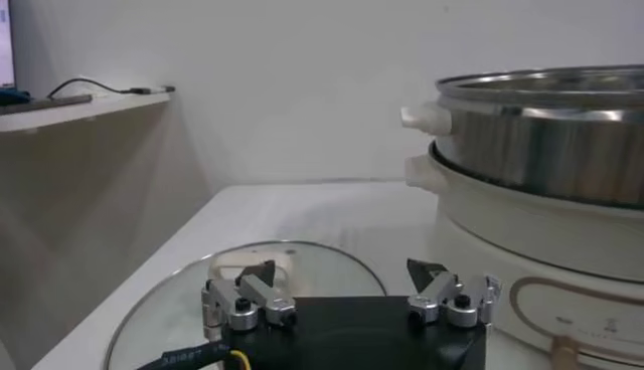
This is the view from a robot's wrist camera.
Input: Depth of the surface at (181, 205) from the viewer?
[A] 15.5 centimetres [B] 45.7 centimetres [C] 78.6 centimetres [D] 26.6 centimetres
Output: [C]
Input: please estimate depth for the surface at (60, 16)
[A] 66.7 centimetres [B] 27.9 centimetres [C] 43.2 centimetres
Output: [A]
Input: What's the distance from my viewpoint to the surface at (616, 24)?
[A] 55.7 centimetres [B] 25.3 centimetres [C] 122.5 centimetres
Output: [A]
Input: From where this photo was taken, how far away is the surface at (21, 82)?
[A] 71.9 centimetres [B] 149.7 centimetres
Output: [A]
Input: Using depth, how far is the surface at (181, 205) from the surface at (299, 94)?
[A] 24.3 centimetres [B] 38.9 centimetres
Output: [B]
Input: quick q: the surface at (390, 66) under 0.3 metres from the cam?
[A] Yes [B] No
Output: [B]
